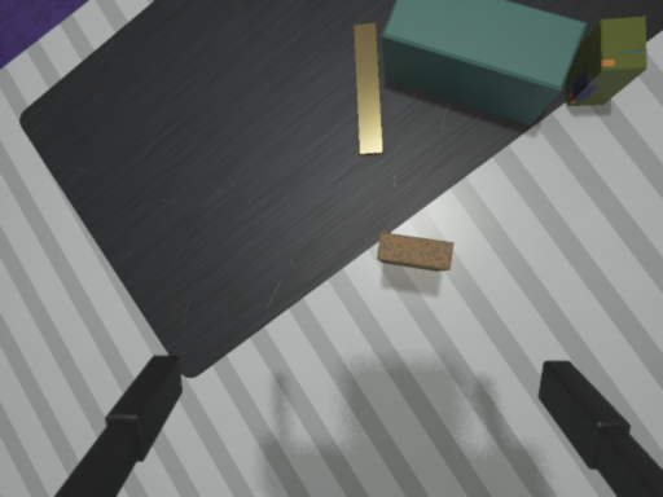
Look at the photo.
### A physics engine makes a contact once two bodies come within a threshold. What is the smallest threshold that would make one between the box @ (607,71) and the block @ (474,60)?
8 mm

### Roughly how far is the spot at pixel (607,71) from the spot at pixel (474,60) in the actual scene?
67 mm

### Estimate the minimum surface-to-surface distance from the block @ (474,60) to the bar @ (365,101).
4 mm

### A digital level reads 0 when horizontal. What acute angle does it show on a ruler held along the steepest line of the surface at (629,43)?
0°

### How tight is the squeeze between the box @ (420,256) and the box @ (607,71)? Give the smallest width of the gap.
117 mm

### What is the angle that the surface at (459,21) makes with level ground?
0°

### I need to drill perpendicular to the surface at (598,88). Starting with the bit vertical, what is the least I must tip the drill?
90°

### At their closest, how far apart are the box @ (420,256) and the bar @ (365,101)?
58 mm

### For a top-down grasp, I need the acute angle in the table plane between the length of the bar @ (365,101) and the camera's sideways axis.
87°

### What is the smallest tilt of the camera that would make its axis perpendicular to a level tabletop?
9°

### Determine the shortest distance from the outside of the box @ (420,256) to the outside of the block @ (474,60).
92 mm

